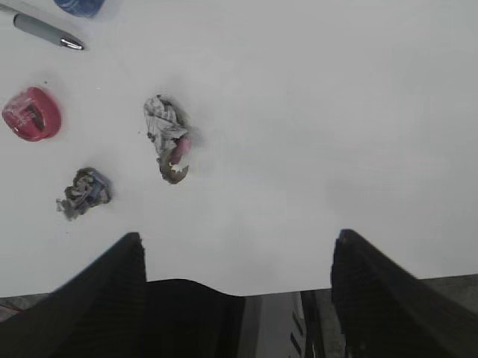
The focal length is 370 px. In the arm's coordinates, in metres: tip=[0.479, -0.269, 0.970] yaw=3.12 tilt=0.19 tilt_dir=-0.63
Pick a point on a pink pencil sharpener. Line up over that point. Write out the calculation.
Pink pencil sharpener: pixel (30, 113)
Spot straight below the gripper: (268, 127)
Gap right in the picture ≈ -0.190 m
Gap up in the picture ≈ 0.008 m
Picture right, in the arm's axes = (cos(yaw), sin(yaw)) = (cos(3.12), sin(3.12)) = (-1.000, 0.022)
Picture up, in the arm's axes = (-sin(yaw), cos(yaw)) = (-0.022, -1.000)
Move = gap right * picture right + gap up * picture up = -0.190 * (-1.000, 0.022) + 0.008 * (-0.022, -1.000) = (0.190, -0.012) m
Target = tip + move = (0.479, -0.269) + (0.190, -0.012) = (0.669, -0.281) m
Distance to move = sqrt(0.190^2 + (-0.012)^2) = 0.190 m
Lined up before the move (within 0.02 m)? 0.190 >= 0.02, so no
